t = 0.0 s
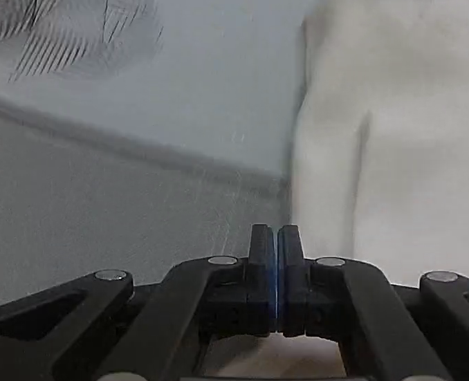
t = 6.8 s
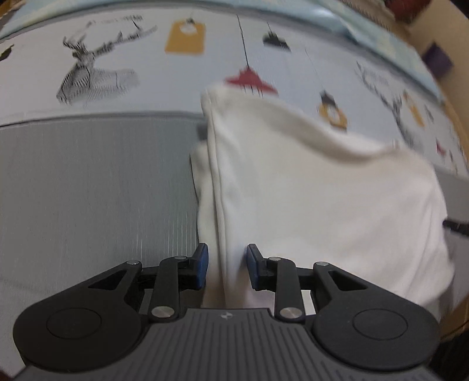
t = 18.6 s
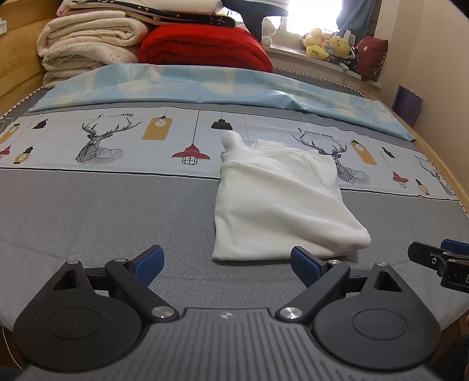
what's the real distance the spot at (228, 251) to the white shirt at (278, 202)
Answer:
around 4.0 inches
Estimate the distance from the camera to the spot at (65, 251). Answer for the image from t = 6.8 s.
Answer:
around 6.1 inches
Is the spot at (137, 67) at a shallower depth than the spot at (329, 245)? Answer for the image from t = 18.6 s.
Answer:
no
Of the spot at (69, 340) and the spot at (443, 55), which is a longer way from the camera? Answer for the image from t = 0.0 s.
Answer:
the spot at (443, 55)
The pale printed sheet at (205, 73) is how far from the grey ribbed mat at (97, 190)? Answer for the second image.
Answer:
around 7.7 inches
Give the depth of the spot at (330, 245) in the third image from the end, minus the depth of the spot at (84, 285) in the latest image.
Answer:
5.6 inches
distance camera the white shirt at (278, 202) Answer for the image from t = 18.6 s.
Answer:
around 12.3 inches
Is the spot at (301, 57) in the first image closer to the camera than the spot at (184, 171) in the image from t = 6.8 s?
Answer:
no
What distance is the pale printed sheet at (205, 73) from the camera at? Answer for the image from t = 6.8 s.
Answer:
around 9.9 inches
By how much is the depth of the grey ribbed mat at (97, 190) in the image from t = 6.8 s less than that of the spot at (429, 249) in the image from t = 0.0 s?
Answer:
1.4 inches
